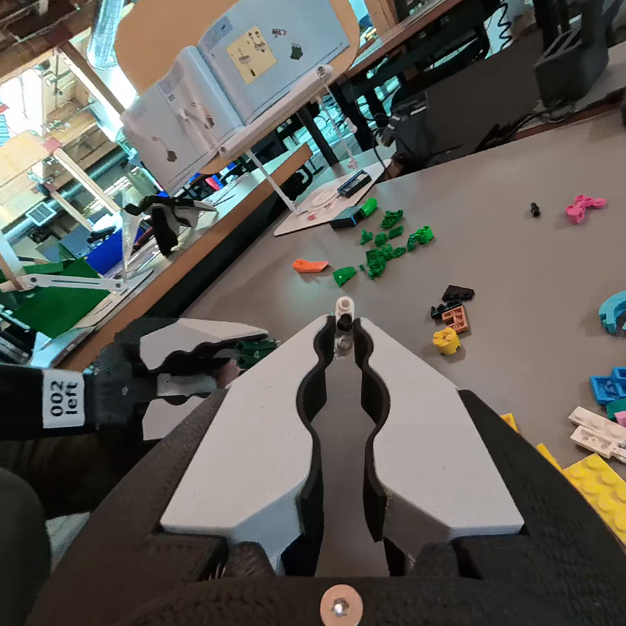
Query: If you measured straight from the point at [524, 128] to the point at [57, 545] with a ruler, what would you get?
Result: The distance separating the point at [524, 128] and the point at [57, 545] is roughly 683 millimeters.
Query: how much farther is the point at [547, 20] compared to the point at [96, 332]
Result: The point at [547, 20] is more remote from the camera than the point at [96, 332] by 917 millimeters.
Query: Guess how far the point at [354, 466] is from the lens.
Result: The distance between the lens and the point at [354, 466] is 222 millimeters.
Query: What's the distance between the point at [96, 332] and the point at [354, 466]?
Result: As the crow flies, the point at [96, 332] to the point at [354, 466] is 611 millimeters.
